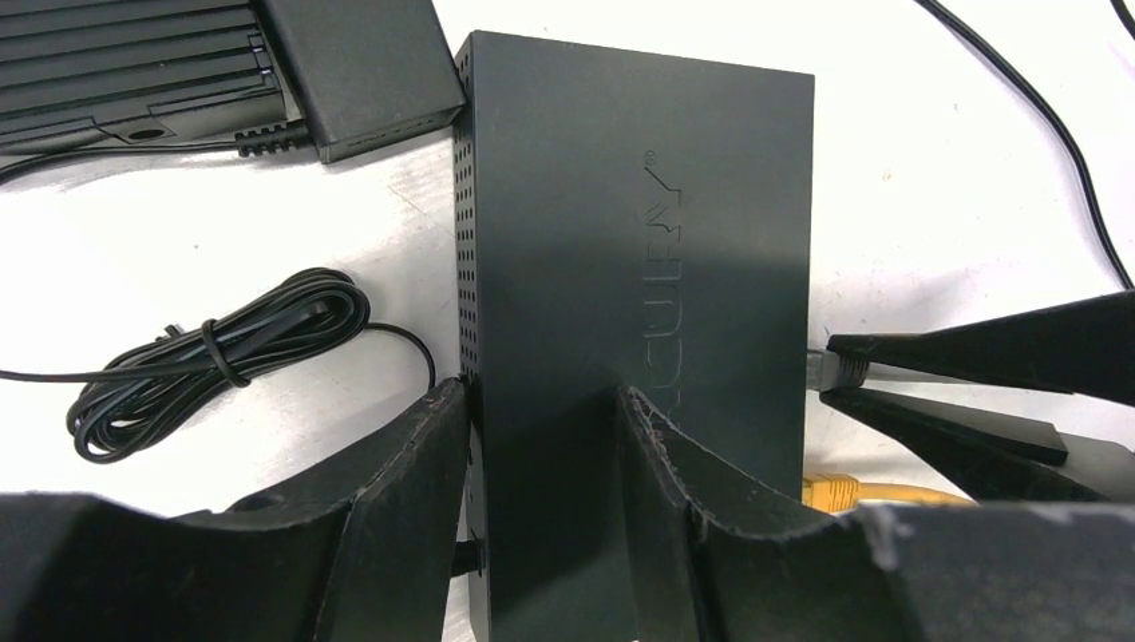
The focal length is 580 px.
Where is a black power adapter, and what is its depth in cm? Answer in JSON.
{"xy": [360, 50], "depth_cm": 12.0}
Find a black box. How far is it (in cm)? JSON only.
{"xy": [632, 154], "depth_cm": 14.4}
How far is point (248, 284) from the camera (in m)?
0.14
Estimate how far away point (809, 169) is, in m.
0.17
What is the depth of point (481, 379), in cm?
13.6
